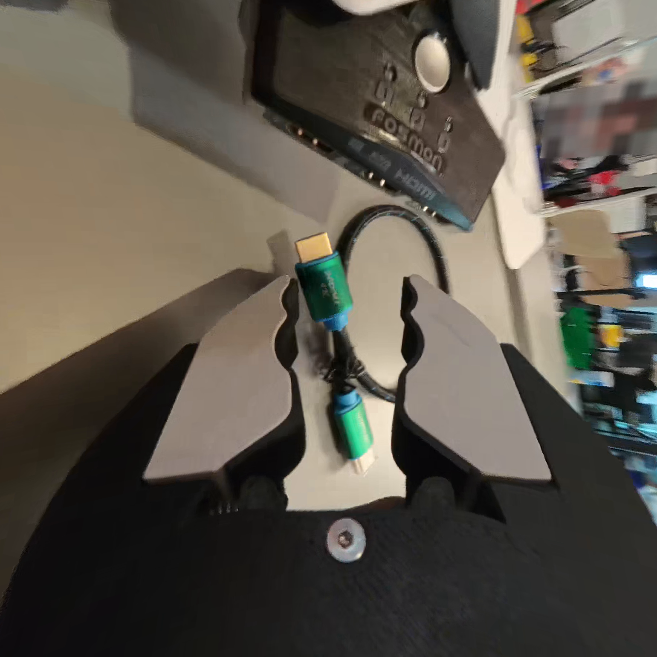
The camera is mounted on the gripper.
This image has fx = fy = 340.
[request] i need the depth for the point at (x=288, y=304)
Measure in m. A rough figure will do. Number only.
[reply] 0.12
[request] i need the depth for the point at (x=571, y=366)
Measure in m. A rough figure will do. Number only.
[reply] 2.03
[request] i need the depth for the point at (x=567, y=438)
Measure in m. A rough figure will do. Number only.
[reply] 0.07
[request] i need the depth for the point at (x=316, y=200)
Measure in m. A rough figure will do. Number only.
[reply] 0.17
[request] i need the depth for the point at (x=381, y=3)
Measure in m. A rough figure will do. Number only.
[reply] 0.07
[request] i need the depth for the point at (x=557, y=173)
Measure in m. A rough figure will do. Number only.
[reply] 1.74
